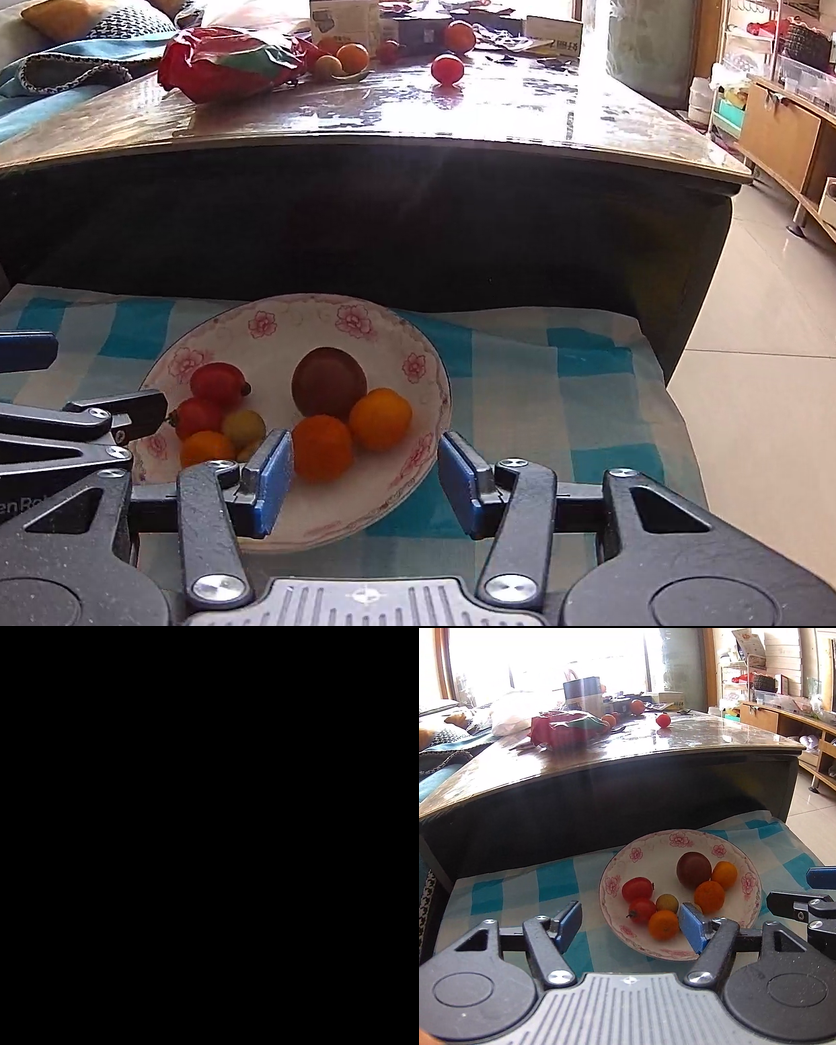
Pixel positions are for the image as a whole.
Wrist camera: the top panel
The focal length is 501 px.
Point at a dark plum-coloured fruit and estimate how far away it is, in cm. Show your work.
Position in the image: (329, 382)
Endpoints: (292, 378), (367, 388)
Apparent span = √((367 − 292)² + (388 − 378)²) = 76 px
Physical span ≈ 4.1 cm
Distance = focal length × physical span ÷ apparent span = 501 × 4.1 ÷ 76 = 27.0 cm
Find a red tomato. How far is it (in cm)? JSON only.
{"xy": [447, 67], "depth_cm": 37.2}
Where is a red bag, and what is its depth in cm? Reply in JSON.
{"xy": [231, 63], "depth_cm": 31.9}
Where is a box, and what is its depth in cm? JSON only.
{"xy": [342, 6], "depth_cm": 50.3}
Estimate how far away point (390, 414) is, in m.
0.246
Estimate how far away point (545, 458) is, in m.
0.251
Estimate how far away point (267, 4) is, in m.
0.746
